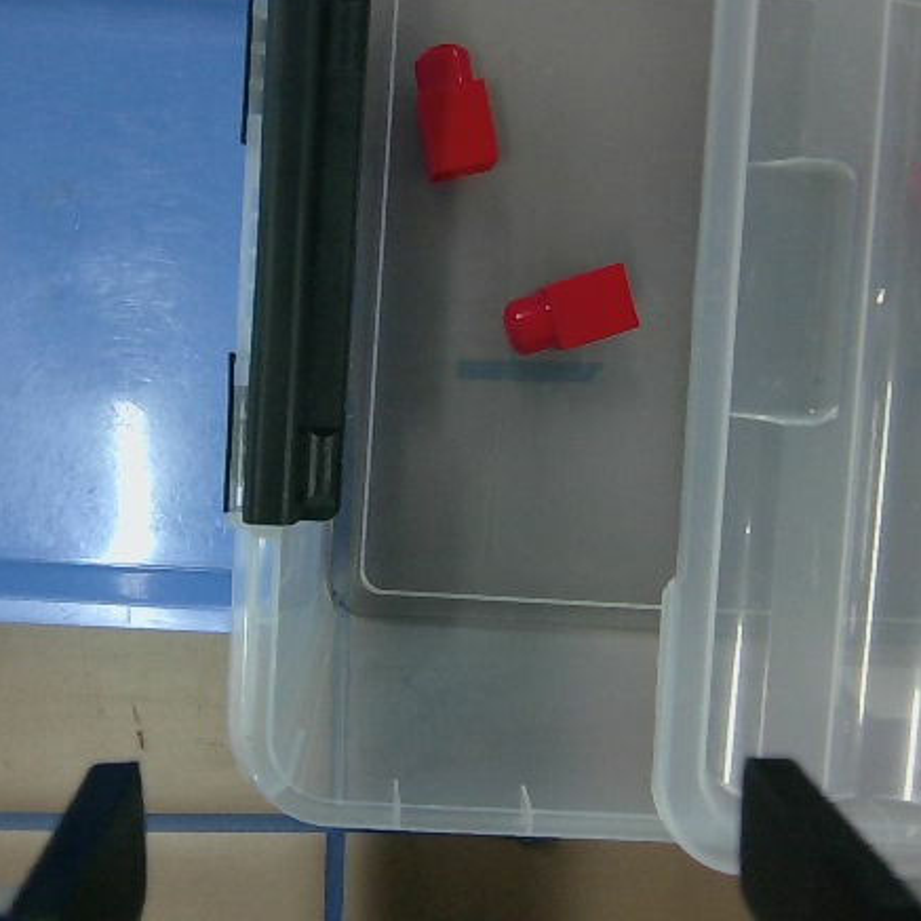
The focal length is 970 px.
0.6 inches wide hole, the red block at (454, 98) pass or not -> no
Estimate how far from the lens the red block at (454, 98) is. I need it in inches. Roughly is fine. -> 17 inches
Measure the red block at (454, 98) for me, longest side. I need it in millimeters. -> 59 millimeters
